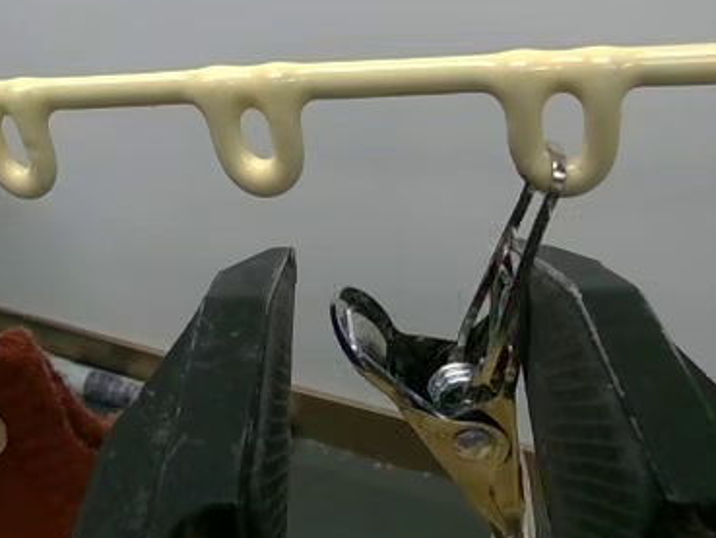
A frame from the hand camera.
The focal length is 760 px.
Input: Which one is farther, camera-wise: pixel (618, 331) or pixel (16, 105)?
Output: pixel (16, 105)
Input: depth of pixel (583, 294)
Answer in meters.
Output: 0.084
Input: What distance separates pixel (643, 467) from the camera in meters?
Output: 0.066
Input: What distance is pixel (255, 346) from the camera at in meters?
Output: 0.076
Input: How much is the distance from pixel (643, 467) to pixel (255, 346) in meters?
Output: 0.037
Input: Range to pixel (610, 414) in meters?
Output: 0.072
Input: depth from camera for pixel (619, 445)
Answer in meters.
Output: 0.070
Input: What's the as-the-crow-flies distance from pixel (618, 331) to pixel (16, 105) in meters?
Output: 0.094
